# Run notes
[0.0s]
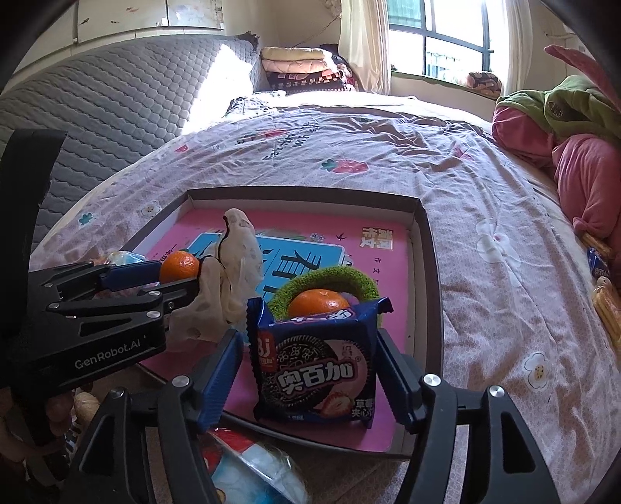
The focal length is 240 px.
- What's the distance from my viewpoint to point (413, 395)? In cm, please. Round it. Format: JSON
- {"estimate_cm": 7}
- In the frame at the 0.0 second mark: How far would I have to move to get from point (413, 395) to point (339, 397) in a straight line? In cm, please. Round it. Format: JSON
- {"estimate_cm": 4}
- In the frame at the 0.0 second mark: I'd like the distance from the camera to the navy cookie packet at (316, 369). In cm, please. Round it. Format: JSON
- {"estimate_cm": 10}
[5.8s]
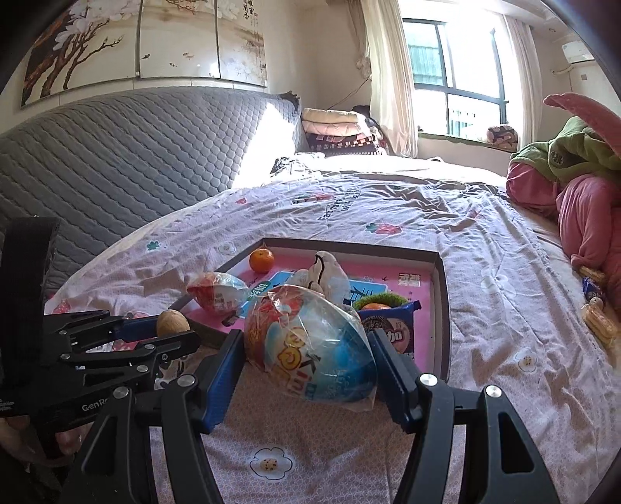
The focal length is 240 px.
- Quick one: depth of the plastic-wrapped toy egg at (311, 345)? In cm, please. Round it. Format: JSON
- {"estimate_cm": 9}
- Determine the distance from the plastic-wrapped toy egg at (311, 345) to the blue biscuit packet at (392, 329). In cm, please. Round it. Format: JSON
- {"estimate_cm": 12}
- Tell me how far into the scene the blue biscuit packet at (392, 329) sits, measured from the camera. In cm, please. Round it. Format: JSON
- {"estimate_cm": 18}
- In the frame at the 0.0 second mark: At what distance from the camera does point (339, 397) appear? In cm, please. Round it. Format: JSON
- {"estimate_cm": 10}
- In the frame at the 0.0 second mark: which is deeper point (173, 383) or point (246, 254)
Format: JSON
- {"estimate": "point (246, 254)"}
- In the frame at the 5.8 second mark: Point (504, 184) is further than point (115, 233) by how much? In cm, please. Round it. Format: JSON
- {"estimate_cm": 17}
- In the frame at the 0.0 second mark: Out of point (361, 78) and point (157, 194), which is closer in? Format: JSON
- {"estimate": "point (157, 194)"}
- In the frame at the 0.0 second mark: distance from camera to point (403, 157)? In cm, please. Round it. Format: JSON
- {"estimate_cm": 38}
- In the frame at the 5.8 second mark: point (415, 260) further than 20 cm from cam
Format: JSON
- {"estimate": true}
